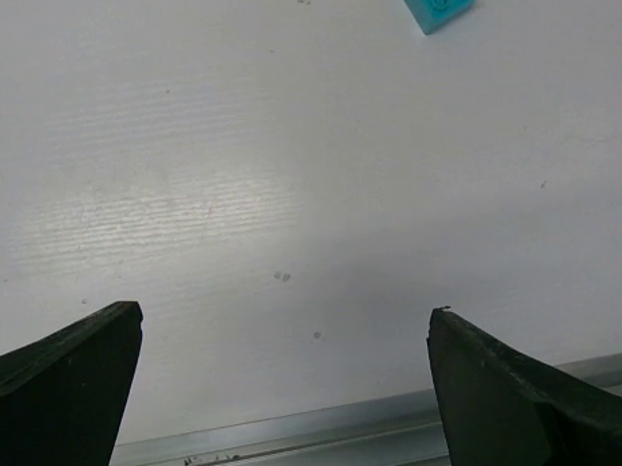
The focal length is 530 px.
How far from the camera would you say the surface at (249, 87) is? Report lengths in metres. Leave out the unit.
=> 0.313
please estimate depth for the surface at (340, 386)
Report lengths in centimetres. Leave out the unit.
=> 31.5
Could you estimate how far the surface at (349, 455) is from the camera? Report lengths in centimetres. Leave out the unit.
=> 32.2
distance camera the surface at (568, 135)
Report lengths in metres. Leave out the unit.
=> 0.321
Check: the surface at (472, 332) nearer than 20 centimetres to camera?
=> Yep
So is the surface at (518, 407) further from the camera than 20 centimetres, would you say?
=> Nope
